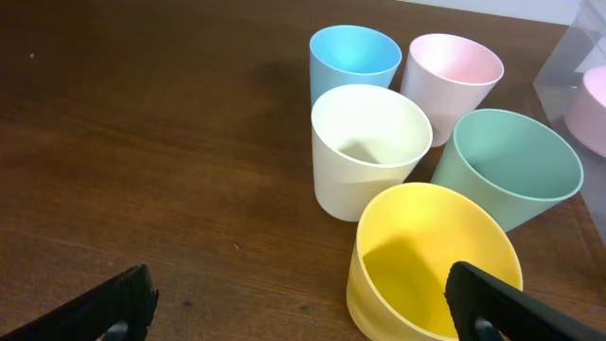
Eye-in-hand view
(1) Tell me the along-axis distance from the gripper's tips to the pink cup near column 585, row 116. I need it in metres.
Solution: 0.216 metres.
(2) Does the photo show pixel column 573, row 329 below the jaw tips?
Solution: Yes.
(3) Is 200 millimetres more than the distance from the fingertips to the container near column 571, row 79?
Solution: No.
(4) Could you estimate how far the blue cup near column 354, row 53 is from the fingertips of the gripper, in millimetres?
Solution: 242 millimetres.
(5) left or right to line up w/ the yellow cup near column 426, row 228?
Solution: Right.
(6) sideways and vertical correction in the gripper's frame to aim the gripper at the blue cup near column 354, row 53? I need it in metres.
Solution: Right 0.047 metres / up 0.045 metres.
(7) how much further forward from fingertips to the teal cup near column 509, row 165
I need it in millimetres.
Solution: 139 millimetres.
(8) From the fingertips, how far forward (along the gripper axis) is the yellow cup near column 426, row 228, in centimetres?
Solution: 8.0 centimetres.
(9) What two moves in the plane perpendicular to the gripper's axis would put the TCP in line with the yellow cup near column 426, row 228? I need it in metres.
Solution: Right 0.074 metres / down 0.040 metres.
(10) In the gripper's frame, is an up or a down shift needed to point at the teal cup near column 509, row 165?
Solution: Down.
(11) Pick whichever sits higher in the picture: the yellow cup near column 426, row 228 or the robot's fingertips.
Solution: The yellow cup near column 426, row 228.
